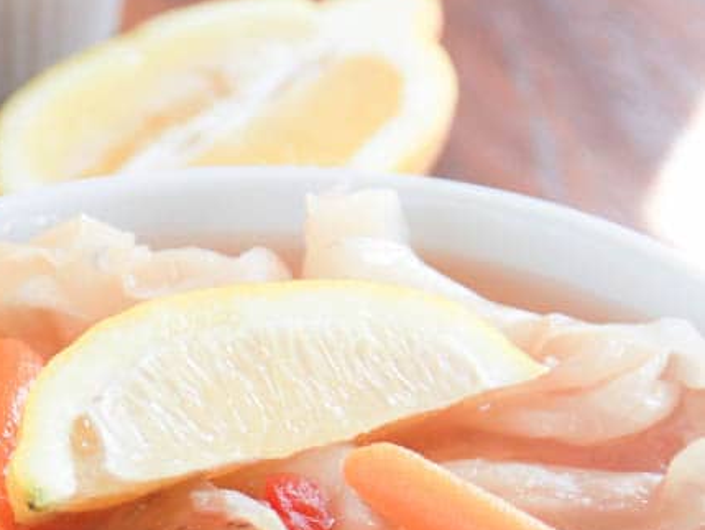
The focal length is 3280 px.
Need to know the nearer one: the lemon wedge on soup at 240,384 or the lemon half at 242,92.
It's the lemon wedge on soup.
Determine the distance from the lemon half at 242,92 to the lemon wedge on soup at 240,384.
Roughly 0.194 meters.
